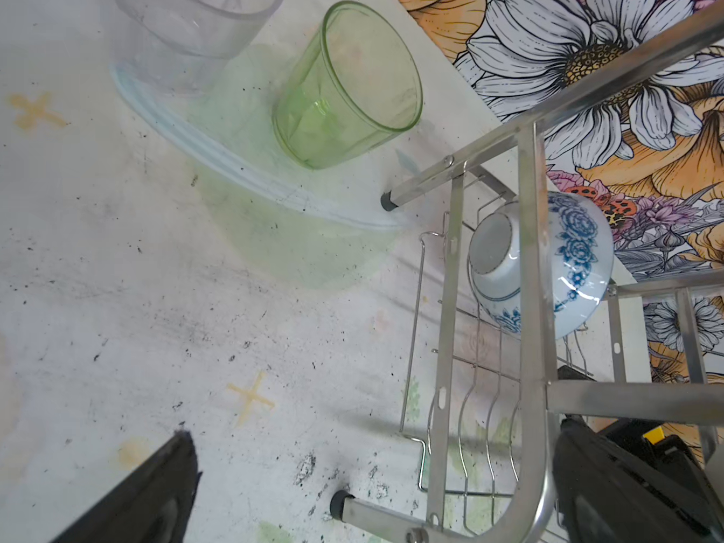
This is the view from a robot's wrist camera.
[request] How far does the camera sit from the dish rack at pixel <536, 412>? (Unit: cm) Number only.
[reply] 16.1
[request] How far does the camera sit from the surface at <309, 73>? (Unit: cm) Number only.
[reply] 21.4
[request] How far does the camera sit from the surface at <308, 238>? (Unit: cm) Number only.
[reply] 27.9
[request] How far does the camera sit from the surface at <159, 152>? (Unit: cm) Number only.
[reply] 22.4
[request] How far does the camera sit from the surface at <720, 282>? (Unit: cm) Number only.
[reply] 35.9
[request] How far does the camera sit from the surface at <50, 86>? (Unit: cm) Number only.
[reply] 19.6
